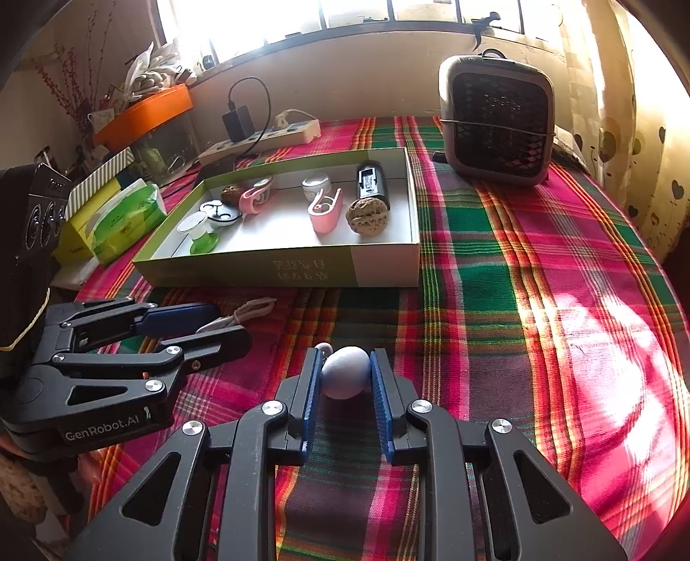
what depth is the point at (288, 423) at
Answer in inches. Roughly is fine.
3 in
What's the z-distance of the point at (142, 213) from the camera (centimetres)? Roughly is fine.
28 cm
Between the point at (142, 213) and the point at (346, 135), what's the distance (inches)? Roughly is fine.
13 in
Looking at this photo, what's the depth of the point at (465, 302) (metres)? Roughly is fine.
0.15 m
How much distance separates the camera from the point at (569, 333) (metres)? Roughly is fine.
0.12 m
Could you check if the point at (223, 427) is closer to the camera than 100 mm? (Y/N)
Y
